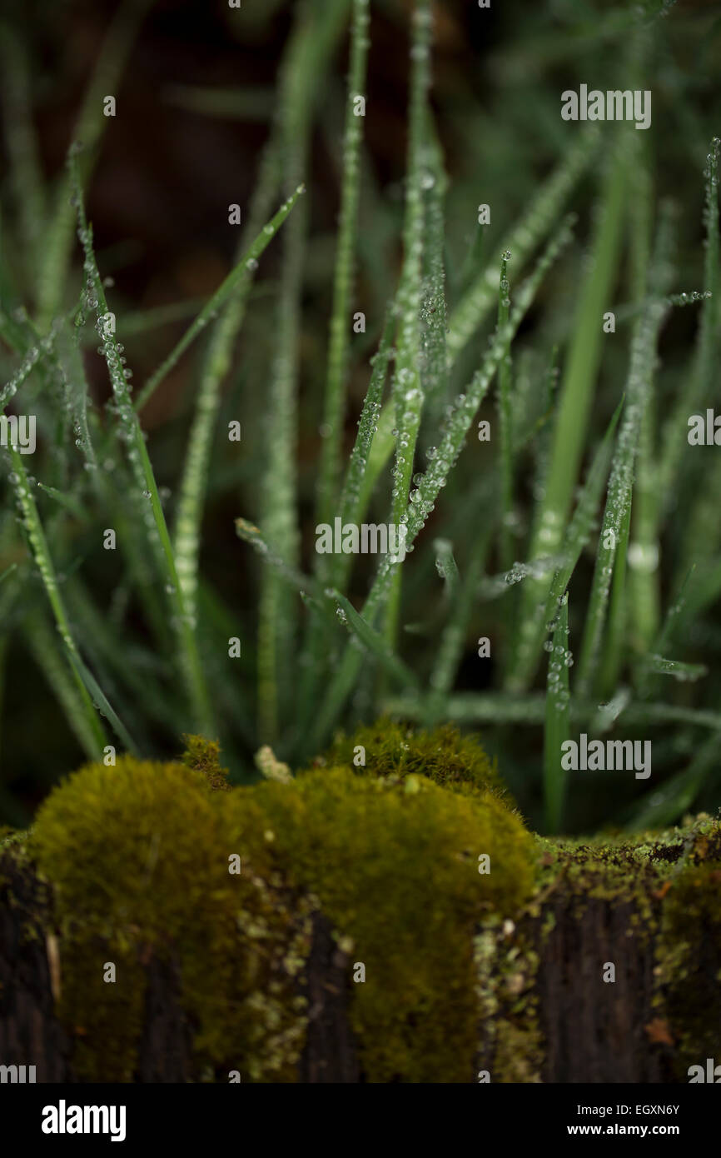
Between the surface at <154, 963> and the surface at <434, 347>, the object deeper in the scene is the surface at <434, 347>.
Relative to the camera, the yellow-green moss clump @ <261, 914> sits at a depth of 183 millimetres.
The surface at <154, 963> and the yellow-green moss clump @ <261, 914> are 19 millimetres apart.
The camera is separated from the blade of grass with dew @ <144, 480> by 206 millimetres.
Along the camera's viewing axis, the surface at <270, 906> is 183 millimetres out.
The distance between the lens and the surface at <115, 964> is 183 millimetres.
